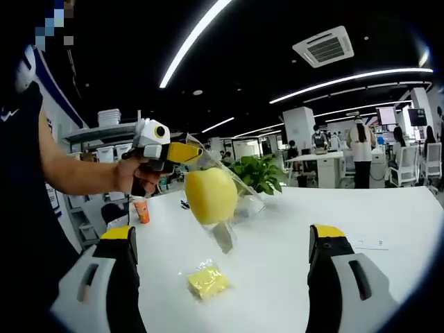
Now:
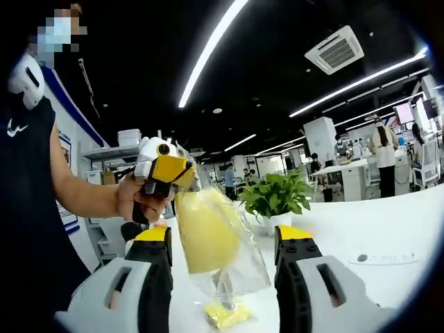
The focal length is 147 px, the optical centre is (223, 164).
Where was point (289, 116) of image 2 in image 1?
[269, 102]
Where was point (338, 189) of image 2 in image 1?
[313, 177]
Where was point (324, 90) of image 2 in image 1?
[308, 82]
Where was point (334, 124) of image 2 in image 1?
[314, 115]
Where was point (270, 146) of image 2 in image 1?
[247, 130]
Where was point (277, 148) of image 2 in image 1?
[255, 133]
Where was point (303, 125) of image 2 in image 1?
[282, 112]
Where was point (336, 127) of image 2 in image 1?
[316, 118]
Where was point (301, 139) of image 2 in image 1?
[279, 125]
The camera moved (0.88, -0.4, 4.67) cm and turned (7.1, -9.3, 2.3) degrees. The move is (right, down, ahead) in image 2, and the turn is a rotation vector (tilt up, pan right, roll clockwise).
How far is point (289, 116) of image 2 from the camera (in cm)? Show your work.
Match in image 1: (269, 102)
Lens distortion: too large to triangulate
Estimated depth ≈ 418.0 cm
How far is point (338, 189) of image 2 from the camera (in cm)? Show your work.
Match in image 1: (313, 177)
Lens distortion: too large to triangulate
Estimated depth ≈ 271.7 cm
